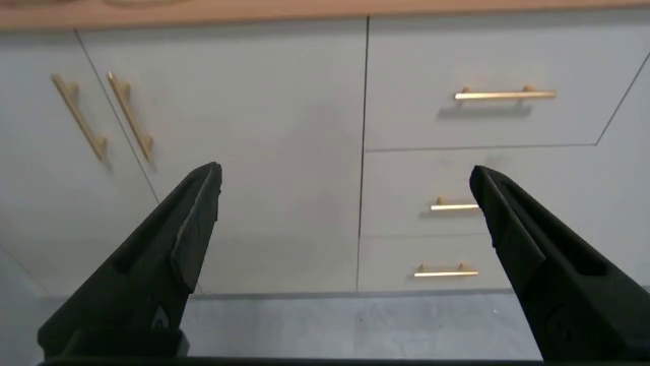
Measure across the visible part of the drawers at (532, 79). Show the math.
True size ≈ 36.4 cm
Opposite edges: (367, 83), (634, 77)
Size in the image = √((634 - 367)² + (83 - 77)²) = 267 px
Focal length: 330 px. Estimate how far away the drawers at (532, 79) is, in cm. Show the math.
Distance = focal length × true size / size in the image = 330 × 36.4 / 267 = 45.0 cm
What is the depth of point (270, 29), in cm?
40.1
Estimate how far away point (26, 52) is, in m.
0.419
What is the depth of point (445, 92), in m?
0.461
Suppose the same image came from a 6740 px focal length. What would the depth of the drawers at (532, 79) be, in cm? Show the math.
Distance = focal length × true size / size in the image = 6740 × 36.4 / 267 = 918.9 cm
